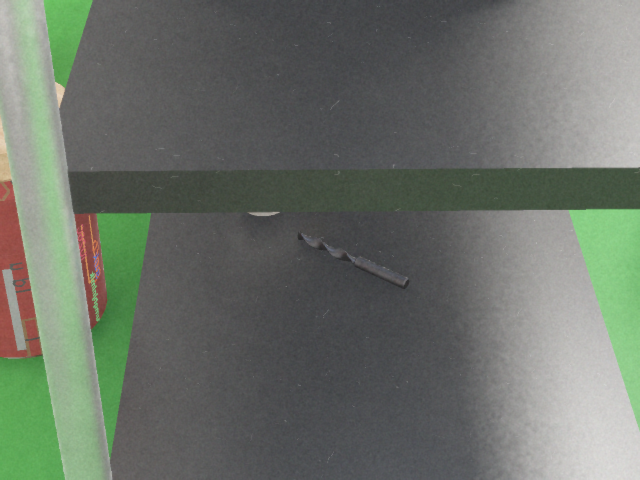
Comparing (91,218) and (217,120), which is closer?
(217,120)

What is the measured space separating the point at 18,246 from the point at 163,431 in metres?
0.088

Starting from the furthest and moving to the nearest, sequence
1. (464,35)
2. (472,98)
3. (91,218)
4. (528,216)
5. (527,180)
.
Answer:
(528,216) → (91,218) → (464,35) → (472,98) → (527,180)

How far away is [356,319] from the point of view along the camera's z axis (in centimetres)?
48.8

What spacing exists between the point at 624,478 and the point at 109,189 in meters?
0.213

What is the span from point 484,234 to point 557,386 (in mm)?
99

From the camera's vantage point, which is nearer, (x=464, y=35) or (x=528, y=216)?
(x=464, y=35)

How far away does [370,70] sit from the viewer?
35.9 centimetres

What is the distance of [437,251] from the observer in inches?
20.66

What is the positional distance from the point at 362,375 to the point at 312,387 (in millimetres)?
20

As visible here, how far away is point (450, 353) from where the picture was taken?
1.546ft

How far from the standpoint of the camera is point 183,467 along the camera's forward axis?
423 mm

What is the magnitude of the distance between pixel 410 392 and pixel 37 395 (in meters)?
0.146

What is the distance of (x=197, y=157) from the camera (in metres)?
0.320

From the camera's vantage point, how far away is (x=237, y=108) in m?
0.341

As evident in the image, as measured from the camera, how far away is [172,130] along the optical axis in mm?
331

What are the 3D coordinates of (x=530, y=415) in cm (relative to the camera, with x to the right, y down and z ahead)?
(7.8, 6.5, 44.4)

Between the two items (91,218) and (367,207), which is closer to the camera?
(367,207)

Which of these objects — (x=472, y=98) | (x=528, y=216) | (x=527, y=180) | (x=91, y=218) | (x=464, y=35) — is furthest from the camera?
(x=528, y=216)

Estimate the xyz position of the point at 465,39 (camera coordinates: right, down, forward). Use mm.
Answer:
(45, -62, 375)

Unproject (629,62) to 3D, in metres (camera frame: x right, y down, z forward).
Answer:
(0.093, -0.054, 0.363)

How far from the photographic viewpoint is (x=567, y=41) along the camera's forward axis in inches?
14.74

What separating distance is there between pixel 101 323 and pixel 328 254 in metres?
0.101
